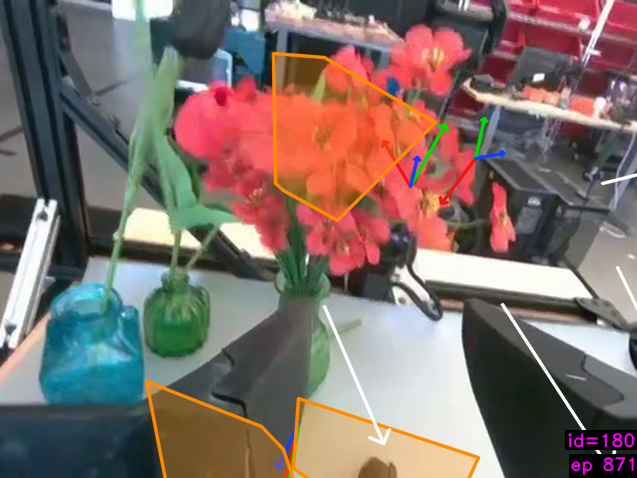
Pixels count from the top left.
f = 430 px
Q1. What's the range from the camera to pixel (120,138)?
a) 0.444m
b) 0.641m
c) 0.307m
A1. a

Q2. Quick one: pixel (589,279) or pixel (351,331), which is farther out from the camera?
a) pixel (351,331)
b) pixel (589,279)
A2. b

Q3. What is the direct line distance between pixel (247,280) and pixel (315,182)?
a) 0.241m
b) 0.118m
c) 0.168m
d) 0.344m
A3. d

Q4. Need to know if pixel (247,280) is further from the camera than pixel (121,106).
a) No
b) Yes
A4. a

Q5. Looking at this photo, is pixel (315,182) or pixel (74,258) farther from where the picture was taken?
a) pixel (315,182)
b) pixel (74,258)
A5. b

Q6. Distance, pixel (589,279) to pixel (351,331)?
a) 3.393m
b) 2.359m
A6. b

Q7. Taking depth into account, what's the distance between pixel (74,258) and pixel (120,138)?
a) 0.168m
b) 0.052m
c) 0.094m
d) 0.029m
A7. a

